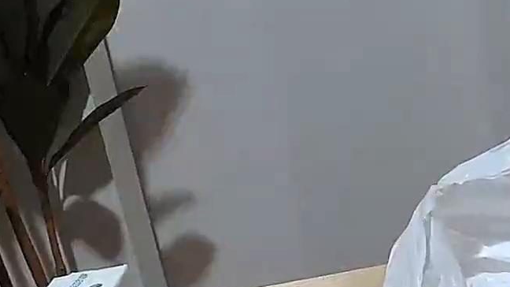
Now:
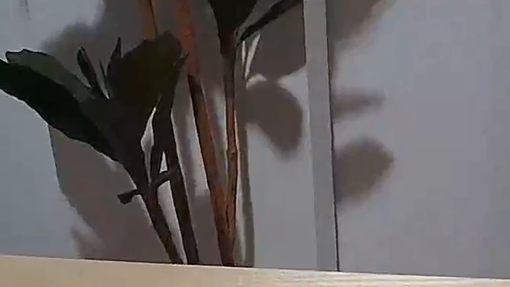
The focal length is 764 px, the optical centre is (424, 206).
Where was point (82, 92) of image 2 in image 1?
out of view
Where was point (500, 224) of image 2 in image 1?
hidden
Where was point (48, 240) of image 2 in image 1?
out of view
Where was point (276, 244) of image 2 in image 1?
out of view
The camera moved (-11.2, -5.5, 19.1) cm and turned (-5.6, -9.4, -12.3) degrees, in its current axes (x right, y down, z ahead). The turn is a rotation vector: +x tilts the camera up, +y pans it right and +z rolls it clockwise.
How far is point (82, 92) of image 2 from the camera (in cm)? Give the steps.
Match in image 1: out of view, so can't triangulate
Estimated depth ≈ 111.5 cm
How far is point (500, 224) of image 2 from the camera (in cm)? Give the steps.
Match in image 1: hidden, so can't triangulate
Estimated depth ≈ 162.3 cm
